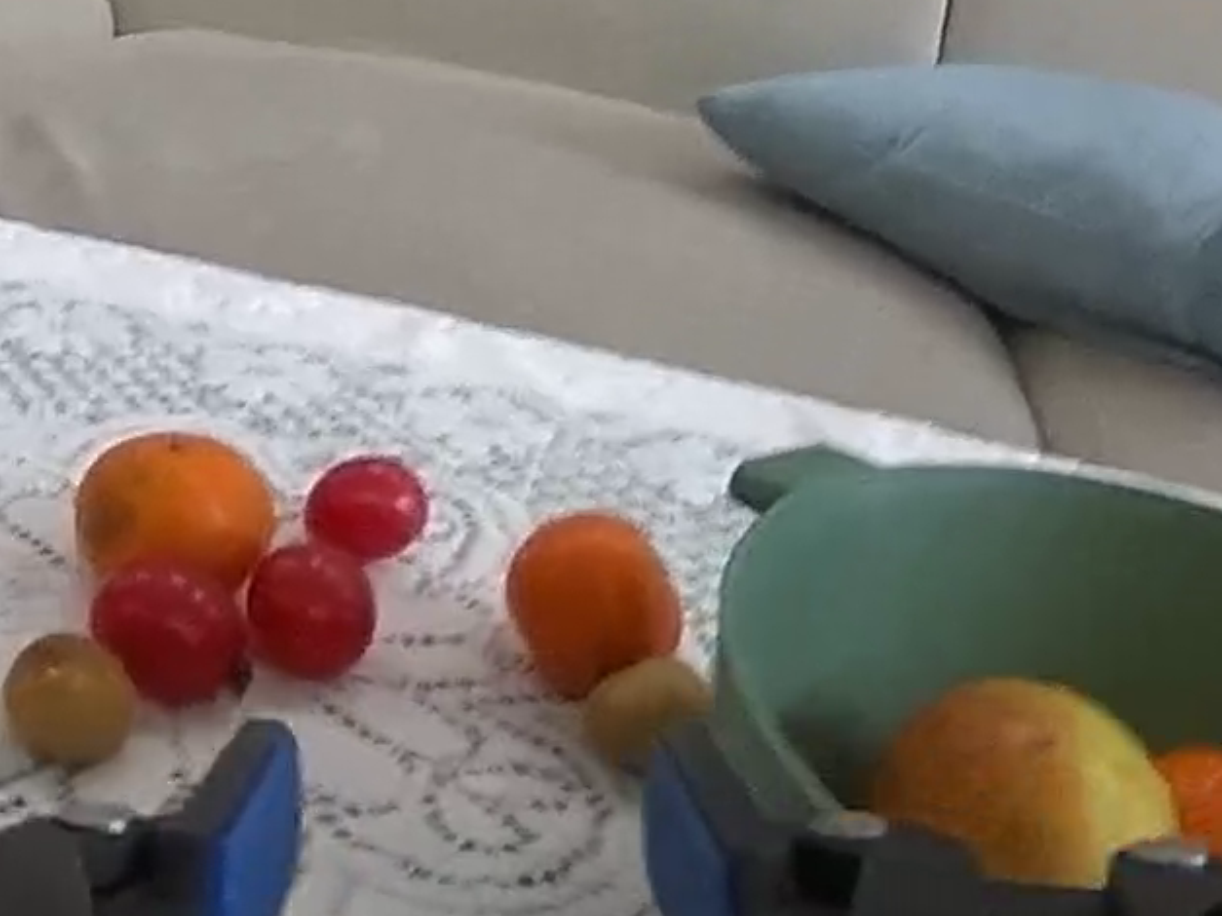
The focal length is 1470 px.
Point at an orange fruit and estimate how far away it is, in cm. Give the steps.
Position in the image: (587, 579)
Opposite edges: (552, 521), (625, 667)
Size in pixels = √((625 - 552)² + (667 - 521)²) = 163 px
True size ≈ 3.8 cm
Distance = focal length × true size / size in pixels = 1470 × 3.8 / 163 = 34.3 cm
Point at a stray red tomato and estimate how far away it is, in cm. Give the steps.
Position in the image: (305, 597)
Opposite edges: (310, 542), (310, 679)
Size in pixels = 679 - 542 = 137 px
True size ≈ 3.1 cm
Distance = focal length × true size / size in pixels = 1470 × 3.1 / 137 = 33.3 cm
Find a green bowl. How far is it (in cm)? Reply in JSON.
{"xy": [879, 589], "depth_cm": 28.1}
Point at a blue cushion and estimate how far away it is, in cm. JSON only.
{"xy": [1074, 201], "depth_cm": 73.9}
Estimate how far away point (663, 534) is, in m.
0.438
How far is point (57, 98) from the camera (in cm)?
84.6
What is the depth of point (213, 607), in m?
0.307
